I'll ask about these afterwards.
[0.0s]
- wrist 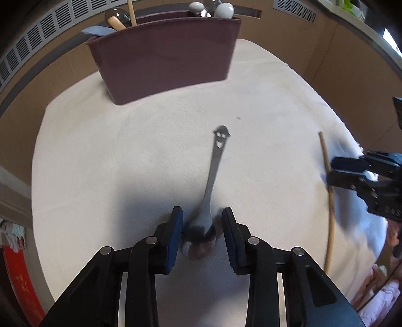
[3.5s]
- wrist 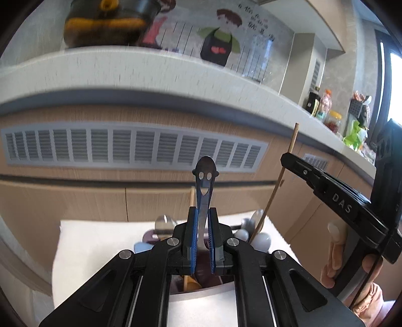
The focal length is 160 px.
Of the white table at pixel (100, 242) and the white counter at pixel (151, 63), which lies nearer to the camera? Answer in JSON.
{"value": "white counter"}

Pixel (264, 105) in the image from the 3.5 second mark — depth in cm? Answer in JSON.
{"value_cm": 23.3}

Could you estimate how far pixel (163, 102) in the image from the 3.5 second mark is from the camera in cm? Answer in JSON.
{"value_cm": 20.2}

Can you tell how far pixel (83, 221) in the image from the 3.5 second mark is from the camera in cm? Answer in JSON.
{"value_cm": 25.3}

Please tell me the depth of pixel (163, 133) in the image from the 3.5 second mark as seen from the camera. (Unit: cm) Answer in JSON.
{"value_cm": 22.8}

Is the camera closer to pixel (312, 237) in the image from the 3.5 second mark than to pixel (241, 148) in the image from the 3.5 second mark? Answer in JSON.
{"value": false}

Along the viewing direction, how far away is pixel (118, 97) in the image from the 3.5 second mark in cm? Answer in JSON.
{"value_cm": 17.3}

